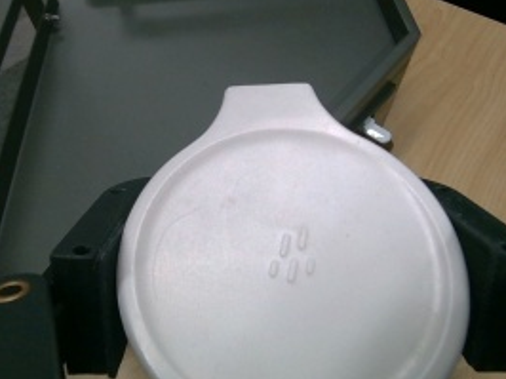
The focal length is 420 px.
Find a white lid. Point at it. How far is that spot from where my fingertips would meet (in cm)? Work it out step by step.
Where the fingertips would meet: at (267, 209), depth ≈ 11.4 cm
White lid: at (291, 279), depth ≈ 6.5 cm
Forward = object depth - fingertip depth = 6.5 - 11.4 = -4.9 cm
Right of the fingertips ≈ 0.0 cm
Down from the fingertips ≈ 0.8 cm
Distance = √(forward² + right² + down²) = √((-4.9)² + 0.0² + 0.8²) = 5.0 cm
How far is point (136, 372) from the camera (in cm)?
33.8
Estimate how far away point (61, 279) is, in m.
0.067
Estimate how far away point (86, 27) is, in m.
0.326
